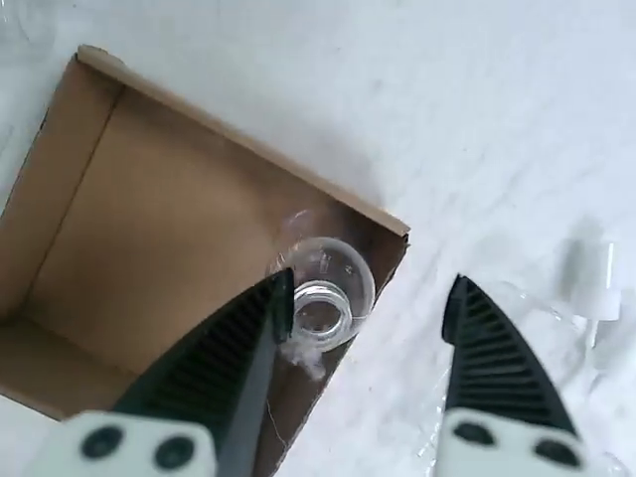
the cardboard box at pixel (x=149, y=228) to the surface at (x=619, y=17) straight line:
26.4 centimeters.
depth to the surface at (x=490, y=396):
8.7 centimeters.
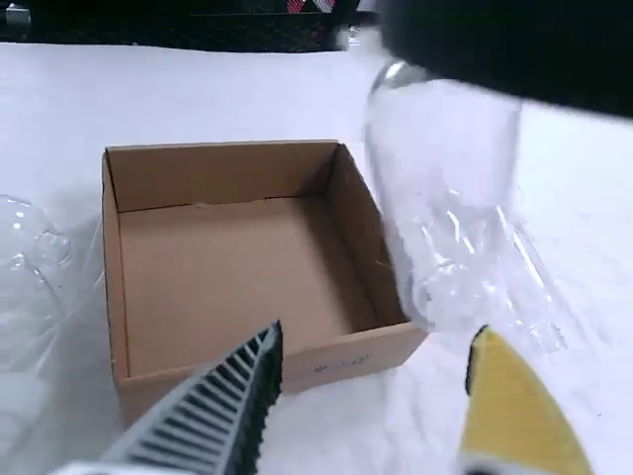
the surface at (x=200, y=237) to the shallow brown cardboard box at pixel (x=226, y=278) straight line:
3.7 centimeters.
depth to the surface at (x=625, y=379):
29.8 centimeters.
